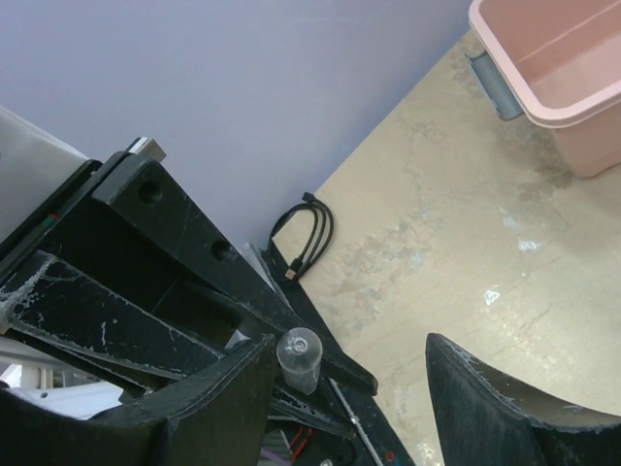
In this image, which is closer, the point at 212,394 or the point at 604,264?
the point at 212,394

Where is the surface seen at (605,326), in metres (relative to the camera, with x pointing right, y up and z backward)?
(0.277, -0.088, -0.365)

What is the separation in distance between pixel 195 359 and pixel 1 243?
7.1 centimetres

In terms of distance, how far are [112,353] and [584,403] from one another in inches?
15.50

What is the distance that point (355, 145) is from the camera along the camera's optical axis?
0.705m

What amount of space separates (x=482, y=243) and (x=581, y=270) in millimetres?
110

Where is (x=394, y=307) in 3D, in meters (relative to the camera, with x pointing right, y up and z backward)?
(0.106, -0.093, -0.517)

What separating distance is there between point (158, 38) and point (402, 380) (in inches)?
18.94

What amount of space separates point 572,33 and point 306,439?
586 mm

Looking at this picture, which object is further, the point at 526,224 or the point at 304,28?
the point at 304,28

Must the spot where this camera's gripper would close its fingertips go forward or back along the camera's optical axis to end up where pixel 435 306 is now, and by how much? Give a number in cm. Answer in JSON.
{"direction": "forward", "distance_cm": 33.8}

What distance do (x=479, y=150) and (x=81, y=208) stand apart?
0.500m

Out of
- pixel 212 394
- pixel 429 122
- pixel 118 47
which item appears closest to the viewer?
pixel 212 394

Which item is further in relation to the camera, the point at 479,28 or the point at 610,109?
the point at 479,28

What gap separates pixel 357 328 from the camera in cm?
53.9

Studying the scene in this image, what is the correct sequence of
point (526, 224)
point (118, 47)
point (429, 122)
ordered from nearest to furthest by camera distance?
point (526, 224)
point (118, 47)
point (429, 122)

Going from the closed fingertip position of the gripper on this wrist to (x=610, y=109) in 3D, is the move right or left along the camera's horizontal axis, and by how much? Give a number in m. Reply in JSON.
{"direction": "right", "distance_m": 0.238}

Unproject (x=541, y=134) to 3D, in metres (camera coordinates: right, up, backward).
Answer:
(0.282, 0.120, -0.487)

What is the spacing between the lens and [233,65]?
0.554 m

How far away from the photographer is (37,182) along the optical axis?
0.146 m

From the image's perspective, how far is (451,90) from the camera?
0.607 m

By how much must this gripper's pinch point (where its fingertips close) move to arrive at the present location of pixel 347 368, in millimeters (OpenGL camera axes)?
(1, -13, -12)

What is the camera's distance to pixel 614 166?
418 mm

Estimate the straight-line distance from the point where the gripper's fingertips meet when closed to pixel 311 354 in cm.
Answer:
1.3

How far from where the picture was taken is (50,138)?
0.488ft

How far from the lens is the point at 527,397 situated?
77mm

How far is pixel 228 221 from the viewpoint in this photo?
2.285 ft
